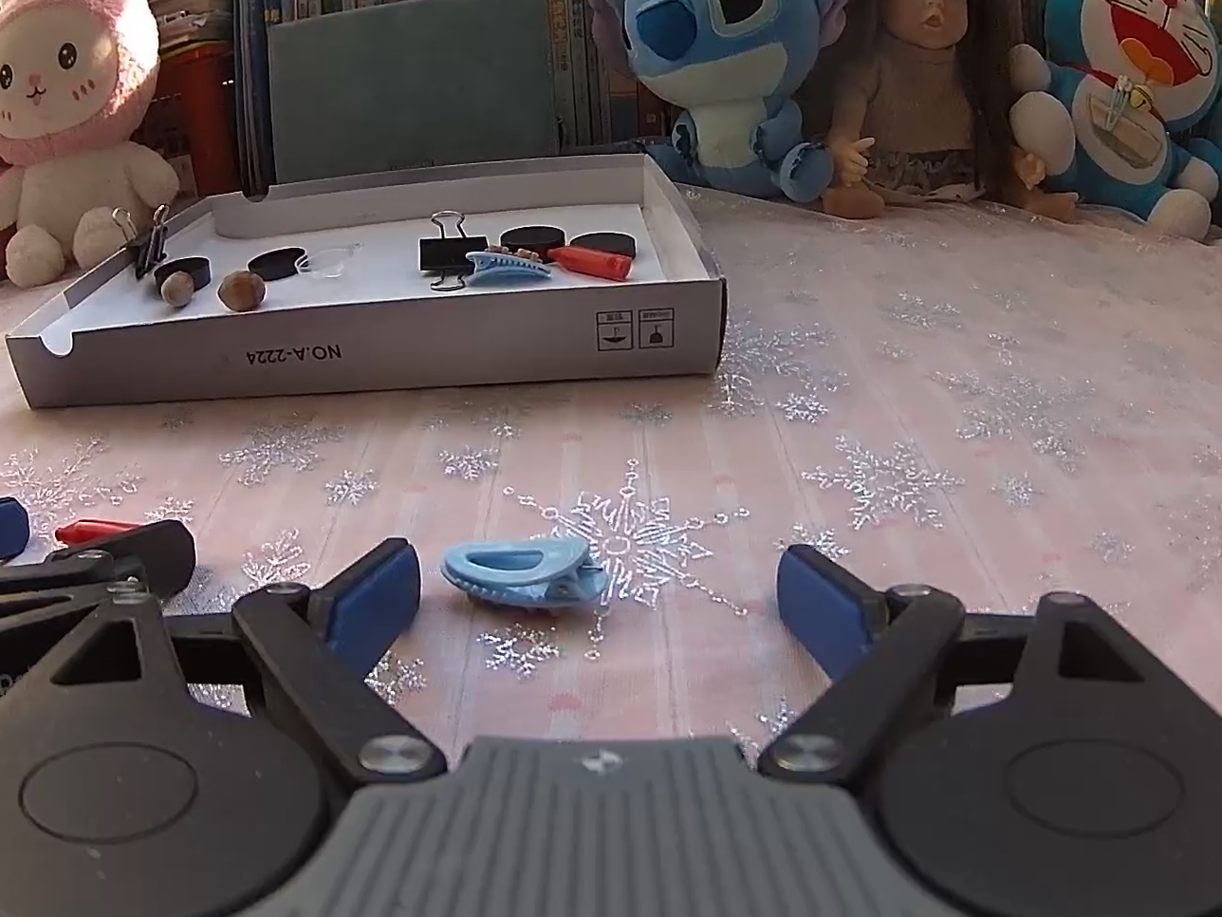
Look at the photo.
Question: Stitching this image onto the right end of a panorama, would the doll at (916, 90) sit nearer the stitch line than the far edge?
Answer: no

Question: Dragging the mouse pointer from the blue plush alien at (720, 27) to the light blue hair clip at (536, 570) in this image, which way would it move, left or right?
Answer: left

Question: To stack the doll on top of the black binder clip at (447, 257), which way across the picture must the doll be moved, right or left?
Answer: left

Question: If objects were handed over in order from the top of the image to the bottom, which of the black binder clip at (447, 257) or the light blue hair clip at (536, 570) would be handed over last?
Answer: the light blue hair clip

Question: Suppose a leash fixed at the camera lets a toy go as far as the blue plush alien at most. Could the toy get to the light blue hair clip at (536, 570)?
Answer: yes

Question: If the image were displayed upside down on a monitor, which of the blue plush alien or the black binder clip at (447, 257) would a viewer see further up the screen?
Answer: the black binder clip

